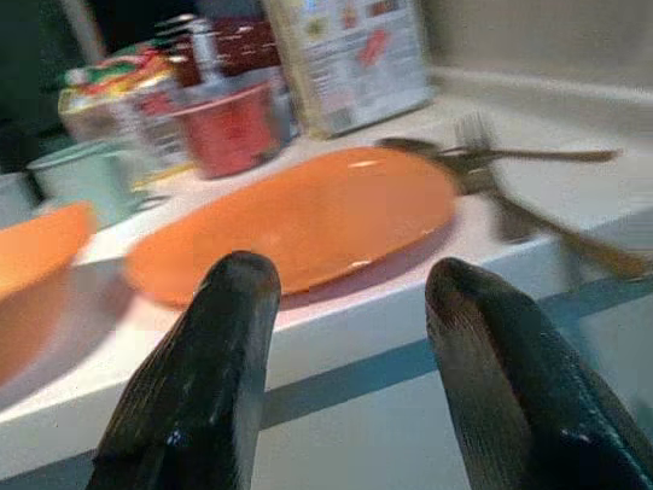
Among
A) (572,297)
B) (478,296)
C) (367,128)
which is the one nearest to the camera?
(478,296)

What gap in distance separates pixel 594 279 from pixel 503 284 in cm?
22.1

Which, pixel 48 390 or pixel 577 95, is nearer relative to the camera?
pixel 48 390

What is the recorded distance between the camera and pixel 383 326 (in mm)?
252

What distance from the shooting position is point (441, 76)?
0.564m

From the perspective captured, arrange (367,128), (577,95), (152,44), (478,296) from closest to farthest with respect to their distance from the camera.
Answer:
(478,296) < (577,95) < (367,128) < (152,44)

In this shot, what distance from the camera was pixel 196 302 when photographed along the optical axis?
7.7cm

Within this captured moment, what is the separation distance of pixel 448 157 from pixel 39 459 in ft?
1.066

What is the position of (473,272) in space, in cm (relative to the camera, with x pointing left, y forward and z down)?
(-2.6, 8.6, 0.5)

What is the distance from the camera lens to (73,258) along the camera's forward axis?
0.259 meters

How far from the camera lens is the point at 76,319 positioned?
305mm

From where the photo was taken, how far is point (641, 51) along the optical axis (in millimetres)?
292

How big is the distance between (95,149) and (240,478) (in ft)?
1.499

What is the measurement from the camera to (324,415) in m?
0.285

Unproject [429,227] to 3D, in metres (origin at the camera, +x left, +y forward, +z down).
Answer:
(-0.053, 0.258, -0.009)

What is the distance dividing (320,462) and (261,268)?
245 mm

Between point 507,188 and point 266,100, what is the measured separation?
297mm

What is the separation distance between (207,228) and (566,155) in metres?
0.256

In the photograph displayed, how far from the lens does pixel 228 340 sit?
6.8 centimetres

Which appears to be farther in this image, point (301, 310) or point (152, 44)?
point (152, 44)

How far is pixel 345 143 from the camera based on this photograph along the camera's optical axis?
0.527m

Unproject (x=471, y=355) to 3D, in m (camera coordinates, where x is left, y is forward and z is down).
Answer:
(-0.023, 0.077, 0.017)

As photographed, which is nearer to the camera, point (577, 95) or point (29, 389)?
point (29, 389)
